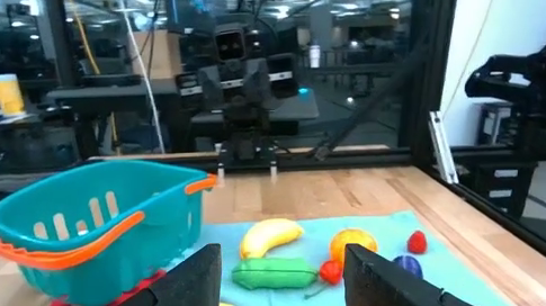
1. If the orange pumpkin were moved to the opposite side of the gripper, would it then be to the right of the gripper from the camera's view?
no
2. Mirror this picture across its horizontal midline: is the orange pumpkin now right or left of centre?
right
